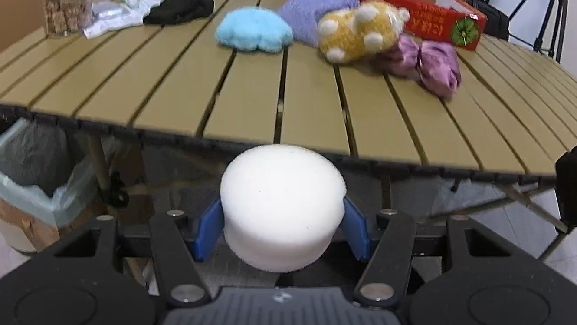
Swinging the camera to the right, is the lined trash bin at pixel (32, 188) lost from view earlier or later than the middle of the current shot? Earlier.
If the aim is to nudge the blue fluffy toy so it ends up further from the yellow spotted plush, should the gripper contact the blue fluffy toy on its left or right side from the camera's perspective? Right.
Which would a vertical shutter slit moving right-to-left across the frame expose last, the blue fluffy toy or the yellow spotted plush? The blue fluffy toy.
Suppose we store range-from-camera for the blue fluffy toy and the white foam cylinder at pixel (282, 206). Which gets the maximum of the two ranges, the blue fluffy toy or the white foam cylinder at pixel (282, 206)? The blue fluffy toy.
Consider two claims. First: the white foam cylinder at pixel (282, 206) is farther from the lens than the yellow spotted plush. Second: the yellow spotted plush is farther from the lens than the white foam cylinder at pixel (282, 206). Which one is correct, the second claim or the first claim? The second claim.
